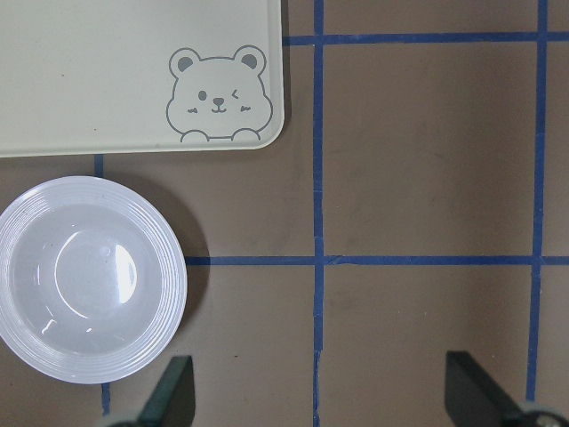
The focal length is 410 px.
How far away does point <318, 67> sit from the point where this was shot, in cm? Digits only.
44
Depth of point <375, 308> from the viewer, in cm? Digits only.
46
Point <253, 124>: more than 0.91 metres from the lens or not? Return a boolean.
false
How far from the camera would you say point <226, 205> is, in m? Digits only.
0.45
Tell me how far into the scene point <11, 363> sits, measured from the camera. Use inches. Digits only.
19
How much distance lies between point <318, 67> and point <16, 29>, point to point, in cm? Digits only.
33
